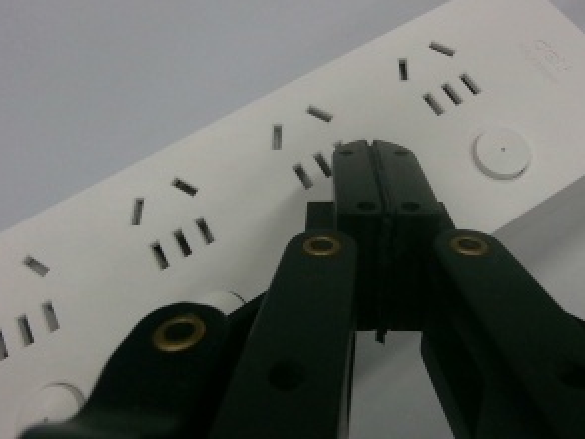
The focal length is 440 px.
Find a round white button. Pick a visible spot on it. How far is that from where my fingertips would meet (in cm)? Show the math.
Where the fingertips would meet: at (380, 207), depth: about 11.2 cm
Round white button: at (500, 150), depth: about 11.7 cm
Forward = object depth - fingertip depth = 11.7 - 11.2 = 0.5 cm
Right of the fingertips: about 3.3 cm
Down from the fingertips: about -1.5 cm
Distance = sqrt(forward^2 + right^2 + down^2) = sqrt(0.5^2 + 3.3^2 + (-1.5)^2) = 3.7 cm
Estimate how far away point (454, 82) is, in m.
0.127
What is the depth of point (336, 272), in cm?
7.0
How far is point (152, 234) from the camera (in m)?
0.113
